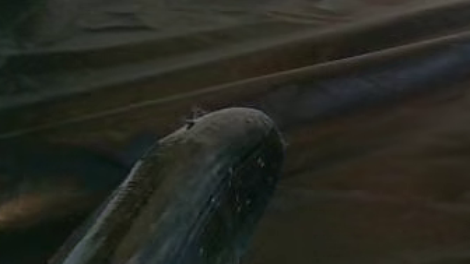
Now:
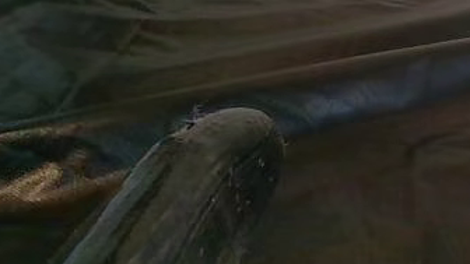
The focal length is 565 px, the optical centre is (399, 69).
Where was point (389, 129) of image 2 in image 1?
hidden
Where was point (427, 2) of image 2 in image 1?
[343, 14]
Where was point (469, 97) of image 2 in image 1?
[334, 125]
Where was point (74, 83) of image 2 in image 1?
out of view
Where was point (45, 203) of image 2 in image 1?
out of view
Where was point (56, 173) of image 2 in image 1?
out of view
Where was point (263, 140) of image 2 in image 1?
on the gripper
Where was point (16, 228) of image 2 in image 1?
out of view
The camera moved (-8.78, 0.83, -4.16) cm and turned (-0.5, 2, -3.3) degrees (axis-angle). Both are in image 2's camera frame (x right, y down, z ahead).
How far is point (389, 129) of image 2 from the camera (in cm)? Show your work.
Same point in image 1: hidden, so can't triangulate
Depth by eye ~ 28.8 cm
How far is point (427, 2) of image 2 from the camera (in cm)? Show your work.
Same point in image 1: (343, 14)
Lens distortion: small
Corrected for the turn = (343, 14) rotated by (0.5, -2, 3.3) degrees = (326, 5)
Shift in x = 326 - 427 = -101 px
Pixels from centre = 326 - 399 = -73 px
Depth = (focal length * move right - pixels from centre * move ahead) / shift = (565 * (-8.78) - (-73) * (-4.16)) / (-101) = (-4960.7 - 303.68) / (-101) = -5264.38 / (-101) = 52.1 cm
